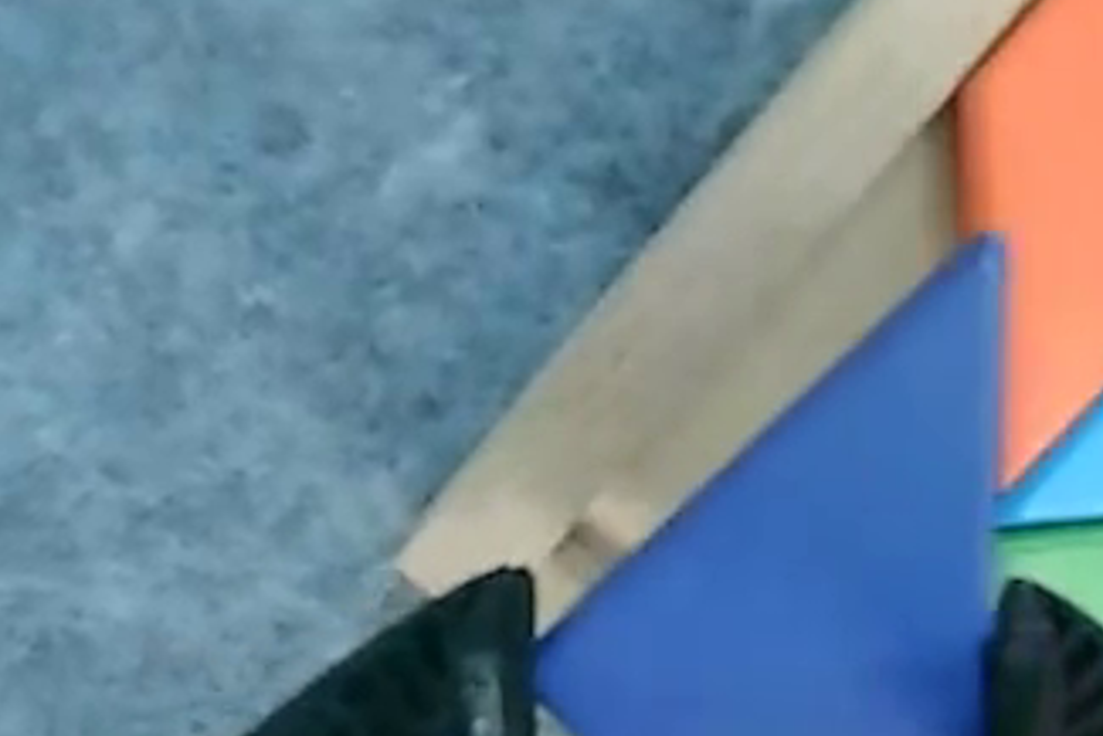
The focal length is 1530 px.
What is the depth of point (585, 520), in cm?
13.7
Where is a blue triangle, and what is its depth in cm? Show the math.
Pixel: (768, 669)
Edges: (541, 658), (978, 671)
Apparent size = √((978 - 541)² + (671 - 658)²) = 437 px
Actual size ≈ 3.2 cm
Distance from the camera = focal length × actual size / apparent size = 1530 × 3.2 / 437 = 11.2 cm
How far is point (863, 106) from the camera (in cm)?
11.9
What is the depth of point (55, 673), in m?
0.147
